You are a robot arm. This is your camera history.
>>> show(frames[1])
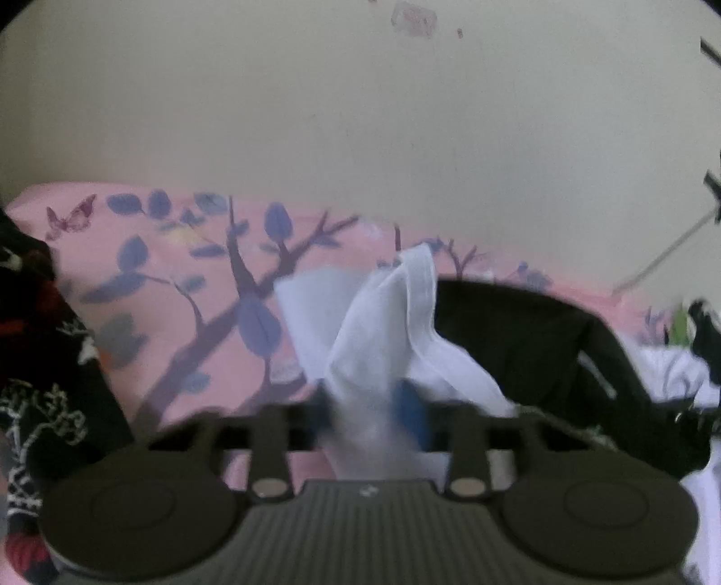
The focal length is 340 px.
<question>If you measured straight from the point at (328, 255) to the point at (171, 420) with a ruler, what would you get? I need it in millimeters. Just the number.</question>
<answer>202</answer>
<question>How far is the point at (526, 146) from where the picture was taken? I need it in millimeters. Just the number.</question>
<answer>278</answer>
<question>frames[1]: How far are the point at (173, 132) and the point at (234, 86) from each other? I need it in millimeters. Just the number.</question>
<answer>81</answer>
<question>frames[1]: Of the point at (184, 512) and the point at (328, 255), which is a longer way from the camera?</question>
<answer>point at (328, 255)</answer>
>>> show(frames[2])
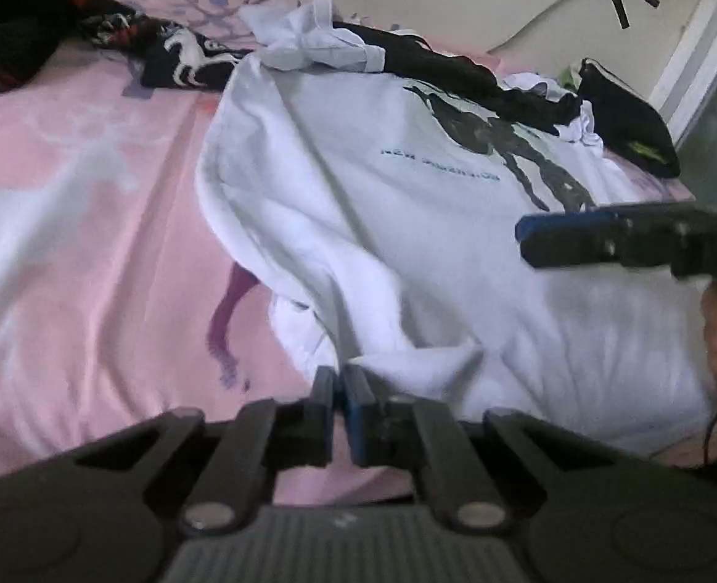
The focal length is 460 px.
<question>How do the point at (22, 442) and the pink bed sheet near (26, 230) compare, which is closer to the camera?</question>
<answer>point at (22, 442)</answer>
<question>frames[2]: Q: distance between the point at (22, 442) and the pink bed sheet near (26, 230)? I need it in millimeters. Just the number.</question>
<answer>97</answer>
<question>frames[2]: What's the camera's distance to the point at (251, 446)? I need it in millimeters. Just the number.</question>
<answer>76</answer>
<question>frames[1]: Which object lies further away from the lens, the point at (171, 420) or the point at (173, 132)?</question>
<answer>point at (173, 132)</answer>
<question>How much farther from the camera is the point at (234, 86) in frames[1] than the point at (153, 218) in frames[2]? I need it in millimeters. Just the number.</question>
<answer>52</answer>
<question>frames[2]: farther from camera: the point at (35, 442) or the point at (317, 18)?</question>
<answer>point at (317, 18)</answer>
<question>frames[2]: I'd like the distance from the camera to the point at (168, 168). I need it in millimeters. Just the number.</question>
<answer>212</answer>
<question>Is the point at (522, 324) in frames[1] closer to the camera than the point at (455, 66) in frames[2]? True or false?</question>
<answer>true</answer>
